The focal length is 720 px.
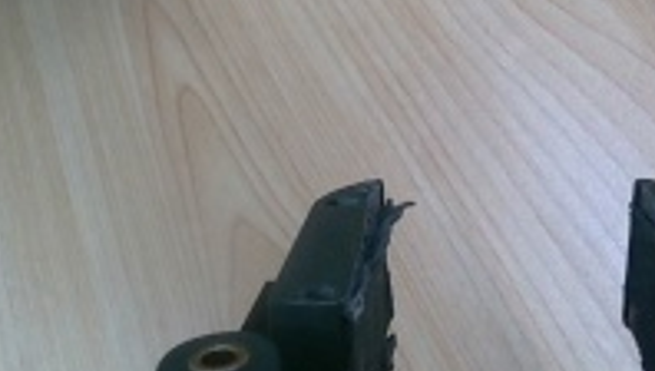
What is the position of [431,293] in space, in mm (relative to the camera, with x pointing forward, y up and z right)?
(188, -28, 28)

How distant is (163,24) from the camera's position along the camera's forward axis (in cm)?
27.3

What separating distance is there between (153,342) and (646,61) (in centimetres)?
16.2

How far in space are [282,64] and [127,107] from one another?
0.056 metres

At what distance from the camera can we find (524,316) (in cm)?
17.6

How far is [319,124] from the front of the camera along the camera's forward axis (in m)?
0.228

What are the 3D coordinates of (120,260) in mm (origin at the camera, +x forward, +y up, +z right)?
(228, -22, -60)

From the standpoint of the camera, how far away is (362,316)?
7.7 cm

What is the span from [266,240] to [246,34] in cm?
8.1

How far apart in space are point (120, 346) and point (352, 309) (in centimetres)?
15.5

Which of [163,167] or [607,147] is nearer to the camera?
[607,147]

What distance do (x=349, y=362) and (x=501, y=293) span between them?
0.380 feet

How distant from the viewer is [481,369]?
174 mm

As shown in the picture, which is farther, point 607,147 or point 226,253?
point 226,253

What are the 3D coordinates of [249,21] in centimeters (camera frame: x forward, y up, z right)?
(25.9, 5.7, -2.6)

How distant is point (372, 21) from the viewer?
0.241m

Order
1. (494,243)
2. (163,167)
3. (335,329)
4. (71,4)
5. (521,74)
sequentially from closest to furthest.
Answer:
(335,329) < (494,243) < (521,74) < (163,167) < (71,4)

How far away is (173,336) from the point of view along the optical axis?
209 mm

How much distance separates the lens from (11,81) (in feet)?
0.930

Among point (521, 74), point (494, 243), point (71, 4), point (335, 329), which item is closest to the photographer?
point (335, 329)

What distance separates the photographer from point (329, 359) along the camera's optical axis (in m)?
0.074

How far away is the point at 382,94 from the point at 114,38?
0.358 feet

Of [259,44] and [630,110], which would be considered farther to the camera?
[259,44]
